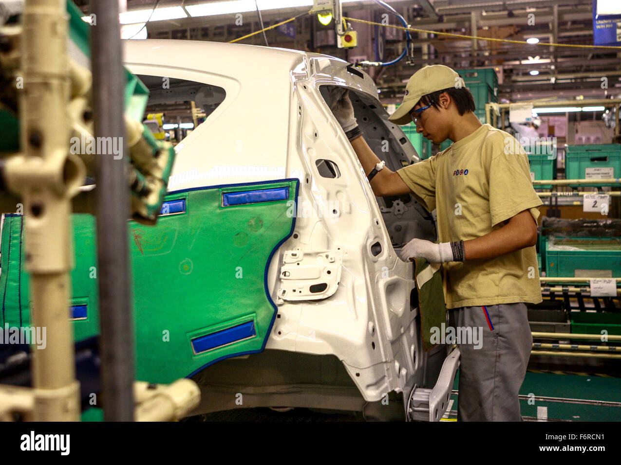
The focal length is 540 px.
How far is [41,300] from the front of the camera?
744 mm

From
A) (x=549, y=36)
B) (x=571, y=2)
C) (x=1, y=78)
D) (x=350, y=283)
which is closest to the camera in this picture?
(x=1, y=78)

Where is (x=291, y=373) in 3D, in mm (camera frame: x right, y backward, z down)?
(-77, -2121, 556)

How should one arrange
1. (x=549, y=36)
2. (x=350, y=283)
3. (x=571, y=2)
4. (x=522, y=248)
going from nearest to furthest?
(x=350, y=283) < (x=522, y=248) < (x=571, y=2) < (x=549, y=36)

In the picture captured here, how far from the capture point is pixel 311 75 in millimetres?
2338

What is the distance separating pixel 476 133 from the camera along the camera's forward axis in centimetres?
266

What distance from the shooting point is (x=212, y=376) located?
85.5 inches

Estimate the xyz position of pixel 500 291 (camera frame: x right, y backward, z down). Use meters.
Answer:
(0.89, -2.53, 0.28)

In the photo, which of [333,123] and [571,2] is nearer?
[333,123]

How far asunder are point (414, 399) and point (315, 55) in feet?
5.09

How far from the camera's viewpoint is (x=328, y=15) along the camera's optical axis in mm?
5269

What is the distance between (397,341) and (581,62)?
10.2 metres

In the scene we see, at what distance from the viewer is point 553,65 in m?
11.7

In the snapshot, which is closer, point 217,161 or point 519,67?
point 217,161

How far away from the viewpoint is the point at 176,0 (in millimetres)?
5760

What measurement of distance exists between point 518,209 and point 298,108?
1.08 meters

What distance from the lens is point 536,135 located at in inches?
260

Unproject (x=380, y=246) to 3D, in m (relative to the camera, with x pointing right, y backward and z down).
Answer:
(0.28, -2.16, 0.06)

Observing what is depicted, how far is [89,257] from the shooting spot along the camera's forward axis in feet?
6.63

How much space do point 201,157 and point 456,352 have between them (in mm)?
1473

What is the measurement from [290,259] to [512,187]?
112 centimetres

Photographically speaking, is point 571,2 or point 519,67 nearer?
point 571,2

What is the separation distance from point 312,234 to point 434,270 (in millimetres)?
802
